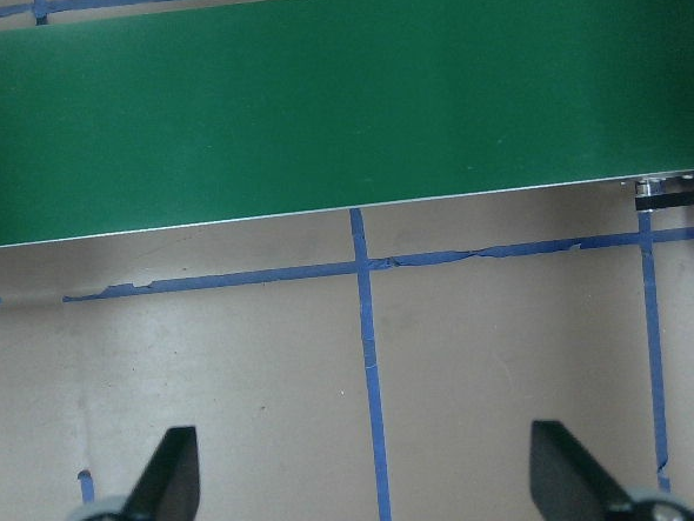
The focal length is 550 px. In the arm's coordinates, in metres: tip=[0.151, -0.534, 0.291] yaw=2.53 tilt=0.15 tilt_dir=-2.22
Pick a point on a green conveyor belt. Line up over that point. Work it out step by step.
Green conveyor belt: at (318, 111)
Spot straight below the gripper: (334, 323)
Error right in the image ≈ -0.009 m
Error up in the image ≈ 0.156 m
Image right, in the arm's axes = (cos(yaw), sin(yaw)) = (cos(2.53), sin(2.53)) = (-0.819, 0.574)
Image up, in the arm's axes = (-sin(yaw), cos(yaw)) = (-0.574, -0.819)
Move = error right · image right + error up · image up = -0.009 · (-0.819, 0.574) + 0.156 · (-0.574, -0.819) = (-0.082, -0.133) m
Goal = tip + move = (0.151, -0.534) + (-0.082, -0.133) = (0.069, -0.667) m
Distance to move = √((-0.082)² + (-0.133)²) = 0.156 m
Already lined up (within 0.02 m)? 0.156 ≥ 0.02, so no
